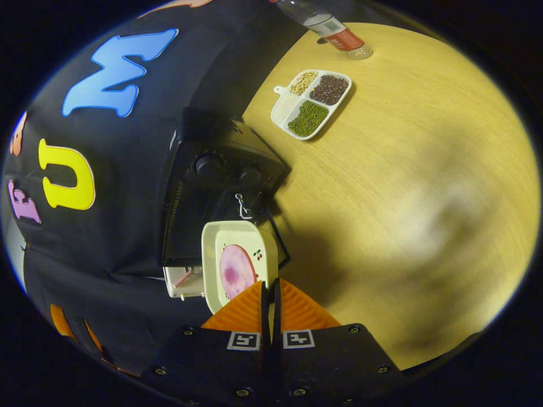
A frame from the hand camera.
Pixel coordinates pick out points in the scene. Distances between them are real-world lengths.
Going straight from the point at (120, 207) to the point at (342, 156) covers 720 mm.
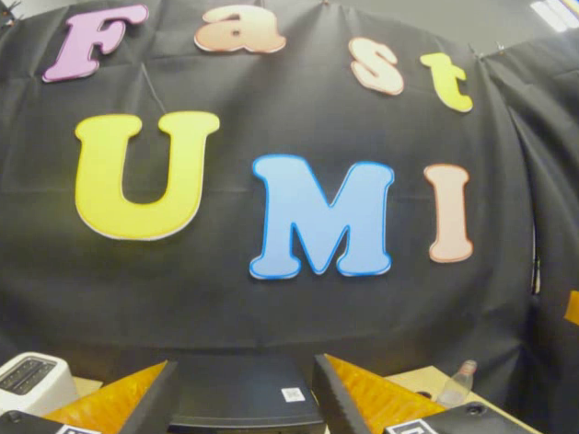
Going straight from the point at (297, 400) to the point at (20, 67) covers 1176 mm.
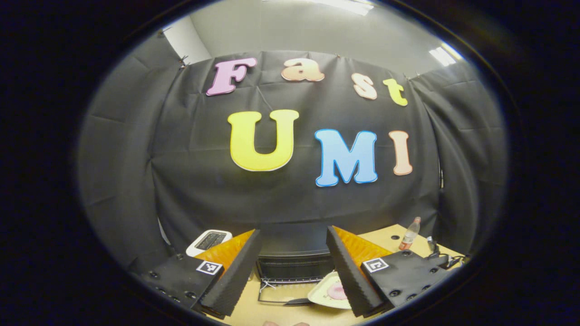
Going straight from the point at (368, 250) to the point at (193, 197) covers 808 mm.
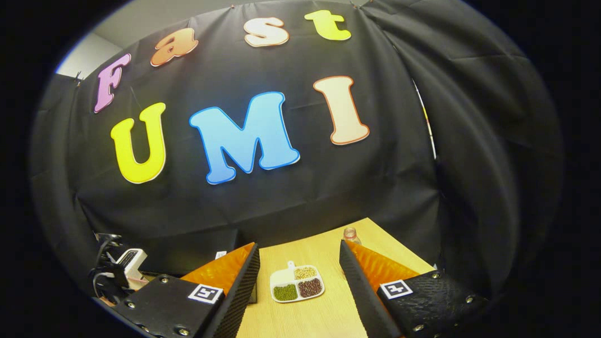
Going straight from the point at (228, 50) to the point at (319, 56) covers 364 mm.
